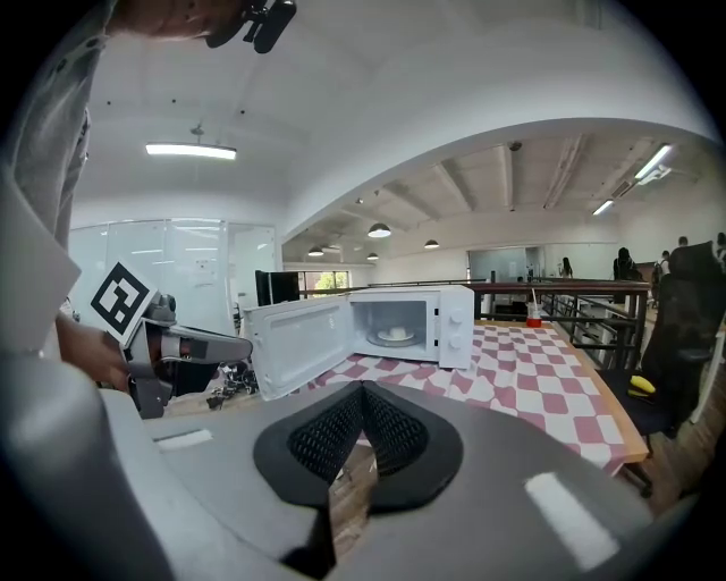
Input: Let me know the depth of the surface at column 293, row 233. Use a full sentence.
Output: As far as I can tell, the surface at column 293, row 233 is 3.06 m from the camera.
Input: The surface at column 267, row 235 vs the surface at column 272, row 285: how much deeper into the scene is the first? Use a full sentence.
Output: The depth of the surface at column 267, row 235 exceeds that of the surface at column 272, row 285 by 1.24 m.
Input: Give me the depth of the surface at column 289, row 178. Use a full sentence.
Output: The distance between the lens and the surface at column 289, row 178 is 2.92 m.
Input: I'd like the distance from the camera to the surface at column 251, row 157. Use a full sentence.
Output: The distance from the camera to the surface at column 251, row 157 is 2.29 m.
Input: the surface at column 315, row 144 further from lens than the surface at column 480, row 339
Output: Yes
